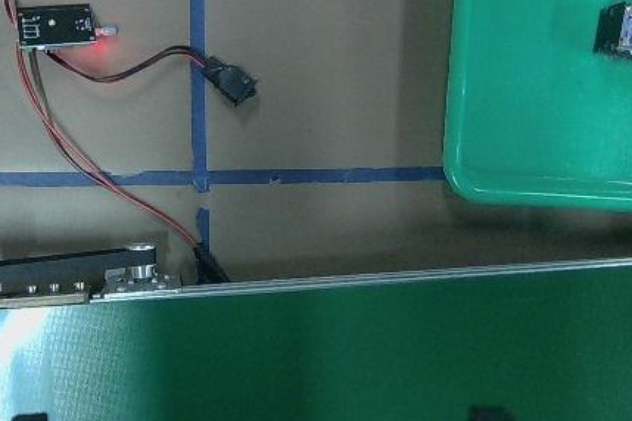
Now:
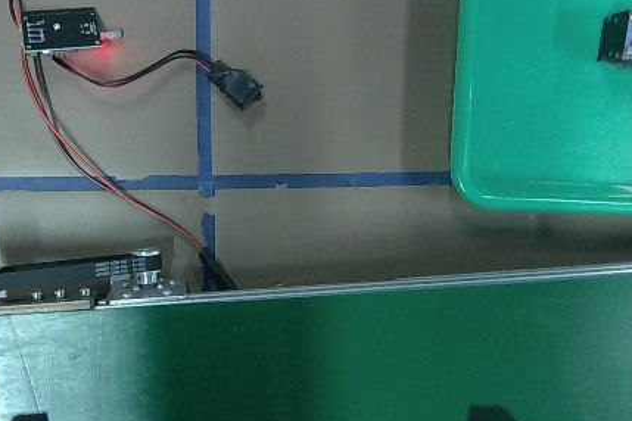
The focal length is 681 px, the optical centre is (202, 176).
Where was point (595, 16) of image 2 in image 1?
[592, 8]
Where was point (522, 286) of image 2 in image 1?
[514, 279]
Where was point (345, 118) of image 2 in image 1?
[339, 114]
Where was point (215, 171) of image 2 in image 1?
[209, 167]
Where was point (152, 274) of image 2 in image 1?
[146, 268]
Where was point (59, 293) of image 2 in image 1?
[54, 287]
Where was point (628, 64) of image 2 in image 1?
[623, 55]
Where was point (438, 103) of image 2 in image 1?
[431, 99]
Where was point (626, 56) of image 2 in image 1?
[622, 47]
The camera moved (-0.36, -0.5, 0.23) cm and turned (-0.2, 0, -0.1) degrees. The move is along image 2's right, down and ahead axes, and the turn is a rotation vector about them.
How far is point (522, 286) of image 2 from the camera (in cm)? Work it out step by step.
In image 1: (514, 279)
Lens distortion: small
Corrected for the turn = (514, 279) rotated by (0.2, 0, 0.1) degrees = (514, 277)
Parallax in y = 277 - 286 = -9 px, too small to triangulate
Depth by eye ~ 41.8 cm
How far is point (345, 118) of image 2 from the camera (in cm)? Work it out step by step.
In image 1: (339, 114)
Lens distortion: small
Corrected for the turn = (339, 114) rotated by (0.2, 0, 0.1) degrees = (339, 112)
Parallax in x = 339 - 345 = -6 px, too small to triangulate
Depth by eye ~ 48.5 cm
